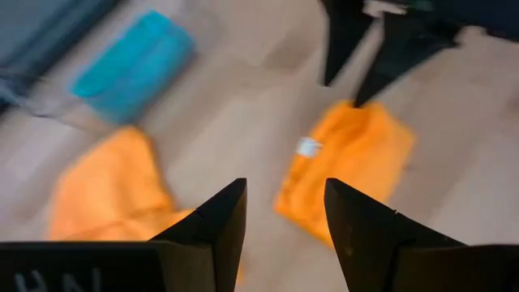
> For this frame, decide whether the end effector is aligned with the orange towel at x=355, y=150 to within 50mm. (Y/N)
N.
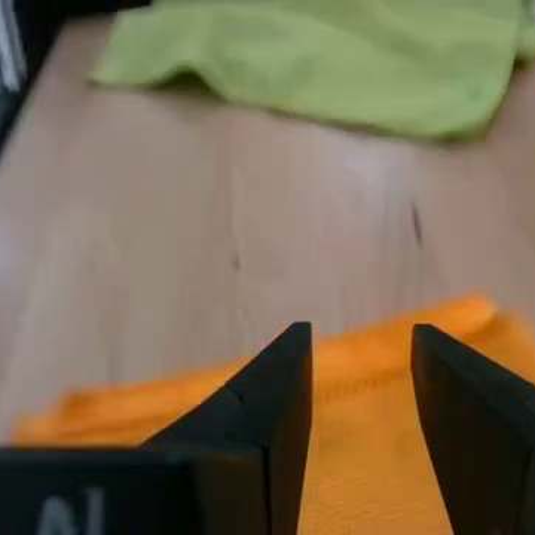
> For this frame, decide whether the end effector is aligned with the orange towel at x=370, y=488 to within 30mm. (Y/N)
N.
